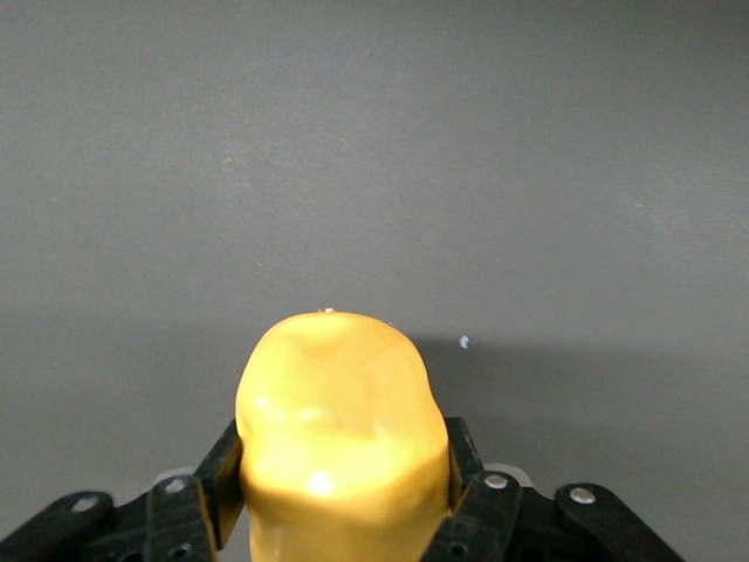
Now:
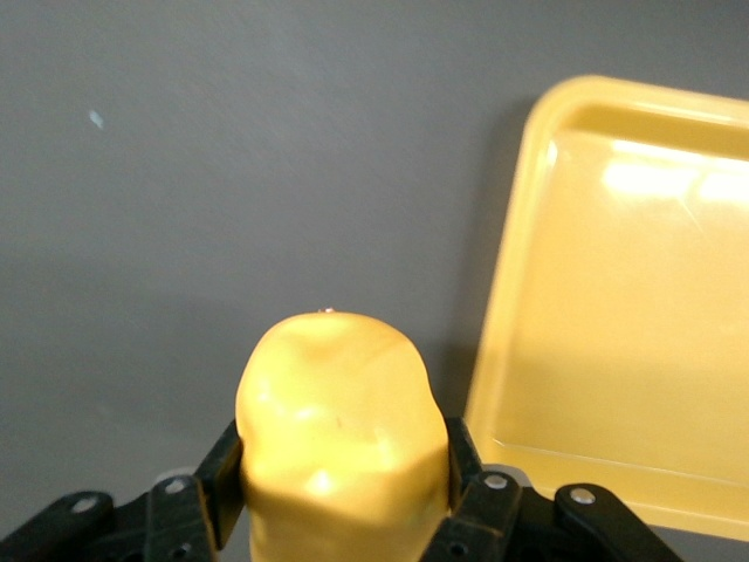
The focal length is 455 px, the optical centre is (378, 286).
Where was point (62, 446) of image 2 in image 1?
out of view
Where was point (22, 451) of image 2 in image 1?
out of view
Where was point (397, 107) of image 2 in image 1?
out of view
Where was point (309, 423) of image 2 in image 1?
moved
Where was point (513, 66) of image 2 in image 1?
out of view
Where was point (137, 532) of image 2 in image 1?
on the gripper
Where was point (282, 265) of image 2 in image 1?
[680, 482]
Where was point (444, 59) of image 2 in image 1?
out of view
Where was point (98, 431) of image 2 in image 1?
out of view
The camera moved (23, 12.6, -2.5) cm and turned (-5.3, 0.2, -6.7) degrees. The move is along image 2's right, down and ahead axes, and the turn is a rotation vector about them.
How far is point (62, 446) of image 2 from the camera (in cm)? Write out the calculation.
In image 1: out of view, so can't triangulate
Depth ≈ 32.8 cm
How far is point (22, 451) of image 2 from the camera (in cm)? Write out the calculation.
In image 1: out of view, so can't triangulate
Depth ≈ 32.9 cm
